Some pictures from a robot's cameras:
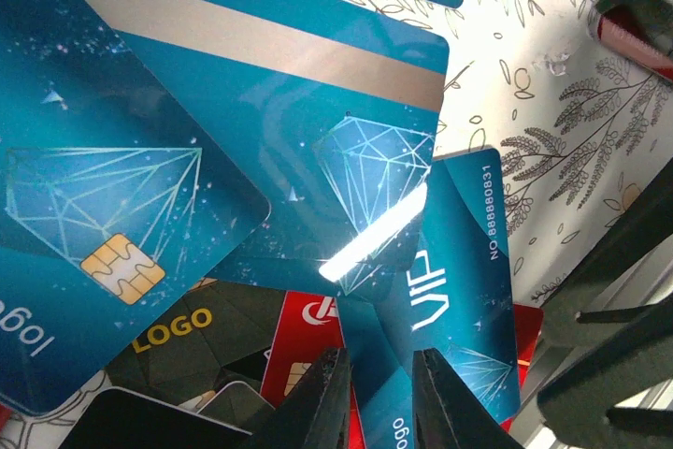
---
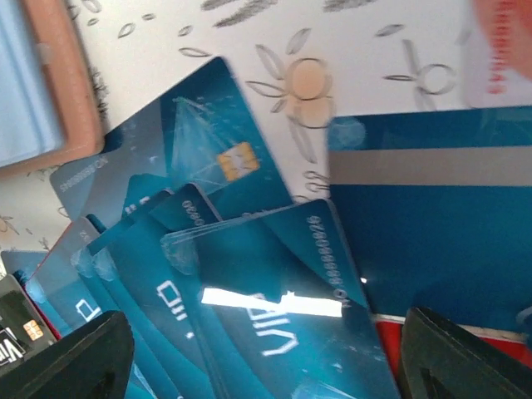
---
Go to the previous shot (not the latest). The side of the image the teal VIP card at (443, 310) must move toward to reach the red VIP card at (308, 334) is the left.
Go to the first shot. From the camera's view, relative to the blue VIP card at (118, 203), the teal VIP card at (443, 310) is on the right.
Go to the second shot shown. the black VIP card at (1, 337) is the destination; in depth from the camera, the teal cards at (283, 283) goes farther
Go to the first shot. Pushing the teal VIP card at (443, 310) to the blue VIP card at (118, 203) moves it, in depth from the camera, closer
